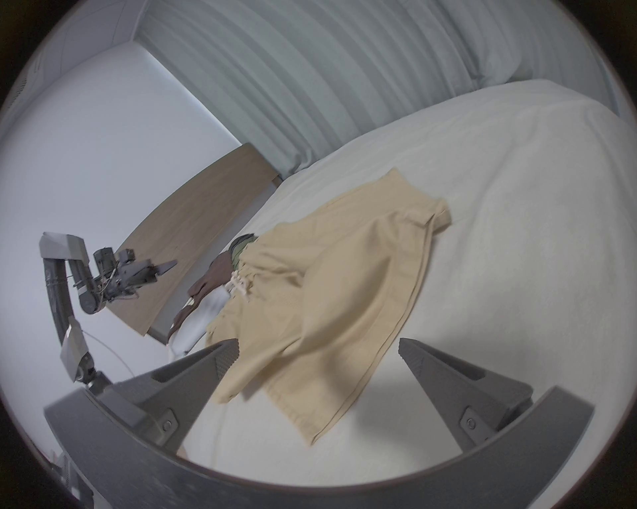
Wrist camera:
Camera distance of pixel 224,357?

76 millimeters

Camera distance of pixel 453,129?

305 millimeters

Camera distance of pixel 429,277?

142 millimeters

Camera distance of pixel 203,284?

520 millimeters

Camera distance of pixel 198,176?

946 millimeters

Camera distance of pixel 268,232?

473 millimeters

